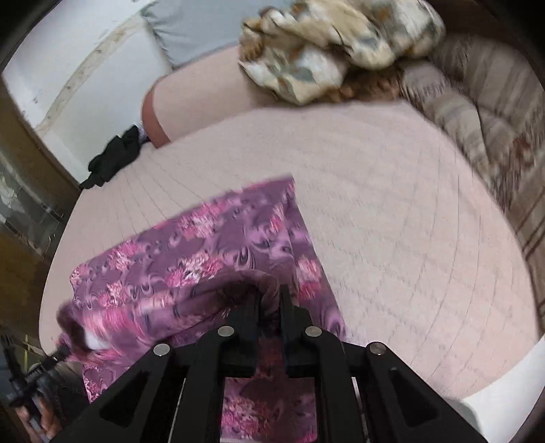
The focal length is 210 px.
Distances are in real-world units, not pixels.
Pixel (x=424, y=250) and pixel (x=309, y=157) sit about 21.3 cm from each other.
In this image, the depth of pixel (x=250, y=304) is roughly 9.3 cm.
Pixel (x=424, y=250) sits 16.6 cm from the camera.
